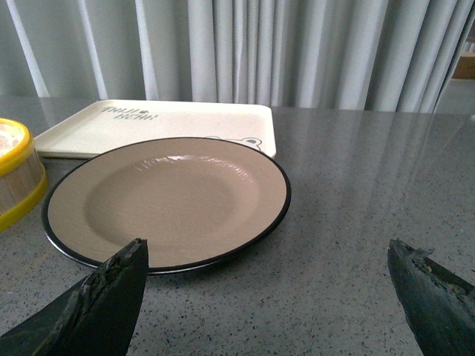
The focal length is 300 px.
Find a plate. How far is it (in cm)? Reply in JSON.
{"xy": [202, 198], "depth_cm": 31.8}
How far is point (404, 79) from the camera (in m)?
0.65
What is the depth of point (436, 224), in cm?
31.7
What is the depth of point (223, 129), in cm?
55.5
